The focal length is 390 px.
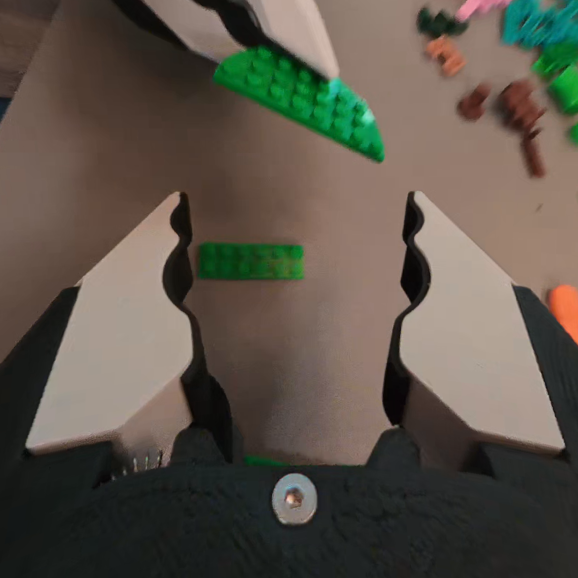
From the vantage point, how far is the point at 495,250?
21.0cm

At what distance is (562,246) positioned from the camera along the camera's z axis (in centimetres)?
21.8

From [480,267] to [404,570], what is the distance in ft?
0.218

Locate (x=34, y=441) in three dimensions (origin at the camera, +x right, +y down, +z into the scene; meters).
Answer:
(-0.039, 0.022, 0.066)

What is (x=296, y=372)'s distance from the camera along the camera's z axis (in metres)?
0.180

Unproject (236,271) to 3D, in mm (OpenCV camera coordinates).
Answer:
(-23, -10, 182)

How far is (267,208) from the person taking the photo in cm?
19.2

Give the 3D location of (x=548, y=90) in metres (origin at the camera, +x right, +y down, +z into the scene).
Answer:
(0.176, -0.135, 0.242)

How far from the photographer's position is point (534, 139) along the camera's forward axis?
23.1 cm

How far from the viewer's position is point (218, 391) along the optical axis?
6.82 inches

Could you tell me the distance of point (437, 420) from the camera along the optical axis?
0.231 ft

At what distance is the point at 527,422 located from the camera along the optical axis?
66 mm

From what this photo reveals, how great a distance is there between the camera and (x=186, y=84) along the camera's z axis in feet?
0.649
